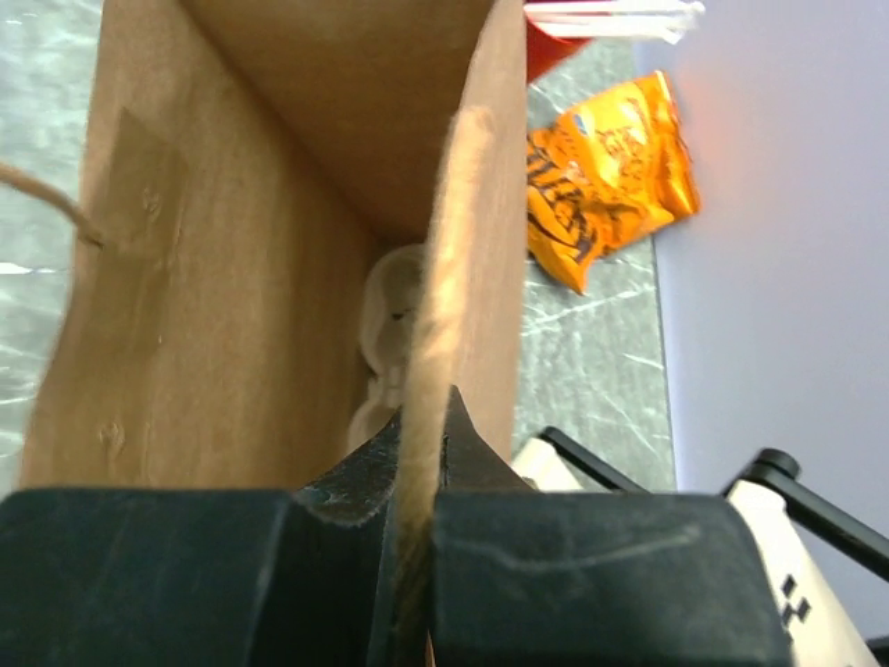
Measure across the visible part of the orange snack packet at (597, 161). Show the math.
Physical size: about 14.9 cm
Edges: (567, 112), (643, 236)
Size in the image = sqrt((643 - 567)^2 + (236 - 112)^2) = 145 px
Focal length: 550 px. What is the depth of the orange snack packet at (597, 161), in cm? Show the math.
Distance = focal length * physical size / size in the image = 550 * 14.9 / 145 = 56.5 cm
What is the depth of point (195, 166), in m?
0.219
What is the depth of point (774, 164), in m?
0.519
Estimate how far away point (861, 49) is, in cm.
45.1
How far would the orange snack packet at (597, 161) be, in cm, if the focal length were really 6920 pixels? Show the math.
Distance = focal length * physical size / size in the image = 6920 * 14.9 / 145 = 711.1 cm
